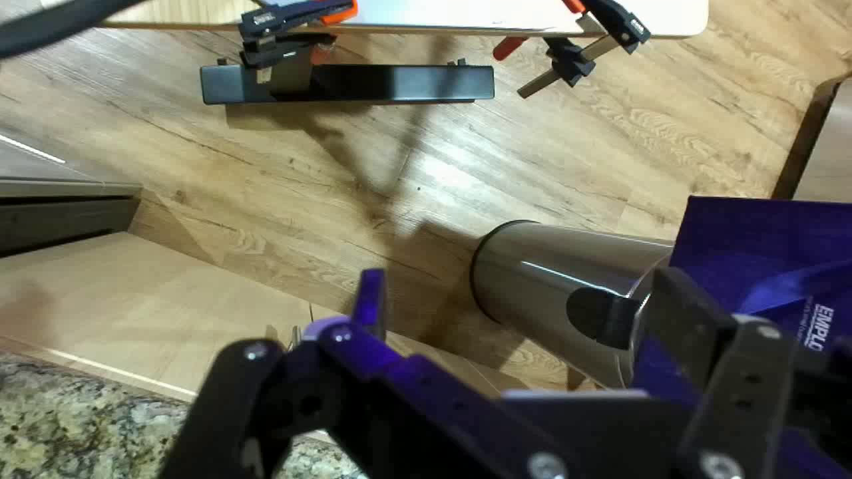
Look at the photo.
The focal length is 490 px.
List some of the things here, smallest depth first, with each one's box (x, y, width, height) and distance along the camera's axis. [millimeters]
stainless steel trash can: [471, 221, 201, 166], 801 mm
black metal bar: [200, 65, 295, 39], 1056 mm

